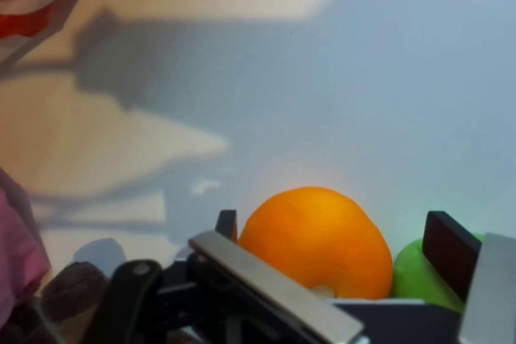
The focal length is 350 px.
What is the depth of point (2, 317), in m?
0.17
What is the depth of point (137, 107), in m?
0.19
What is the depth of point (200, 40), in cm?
17.8
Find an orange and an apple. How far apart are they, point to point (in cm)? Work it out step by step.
Orange: at (316, 238), depth ~ 16.7 cm
Apple: at (417, 274), depth ~ 17.3 cm
Offset in the image plane ~ 5.4 cm
Depth offset = 17.3 - 16.7 = 0.6 cm
Total distance = sqrt(offset in the image plane**2 + depth offset**2) = sqrt(5.4**2 + 0.6**2) = 5.4 cm
